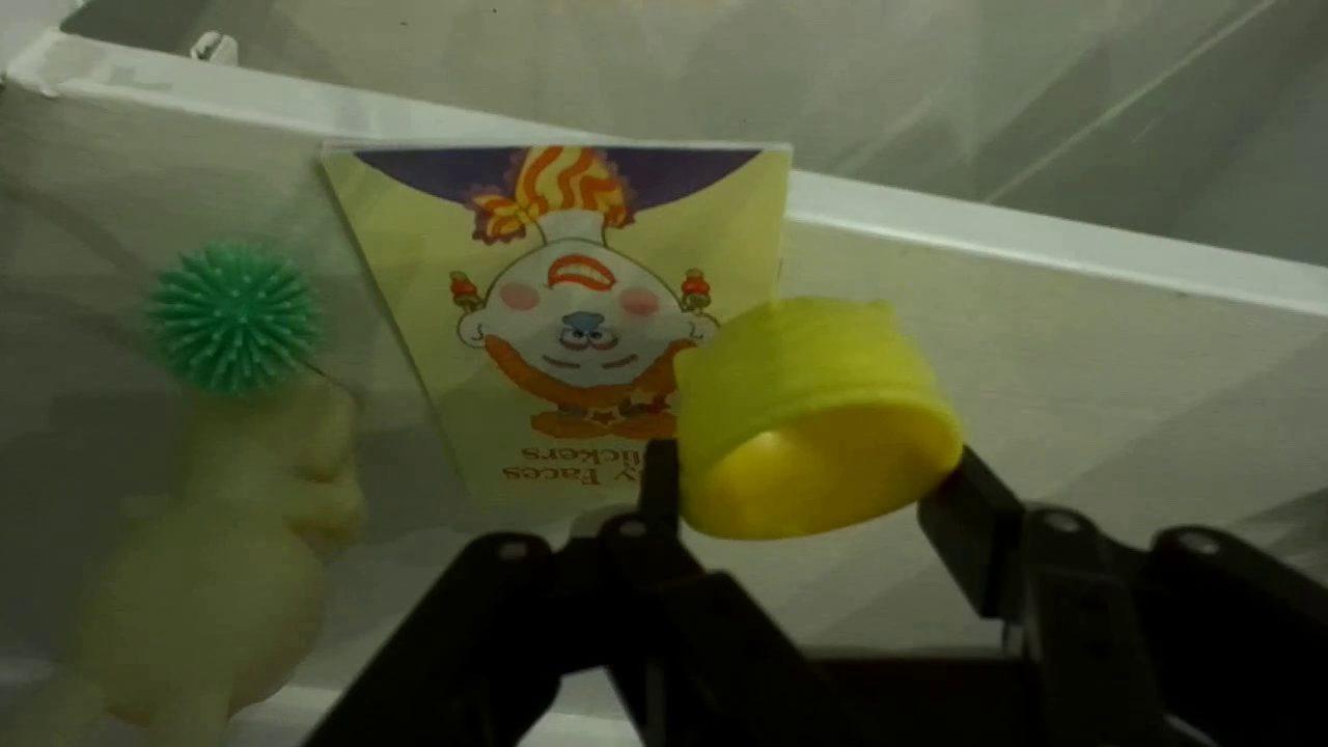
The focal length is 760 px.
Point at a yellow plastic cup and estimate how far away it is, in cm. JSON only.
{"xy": [800, 359], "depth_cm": 13.4}
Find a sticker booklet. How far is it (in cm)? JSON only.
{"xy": [565, 310], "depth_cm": 20.0}
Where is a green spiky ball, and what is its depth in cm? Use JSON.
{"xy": [236, 319], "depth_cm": 17.3}
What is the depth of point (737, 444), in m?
0.13
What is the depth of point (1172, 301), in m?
0.19
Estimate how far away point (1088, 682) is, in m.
0.08
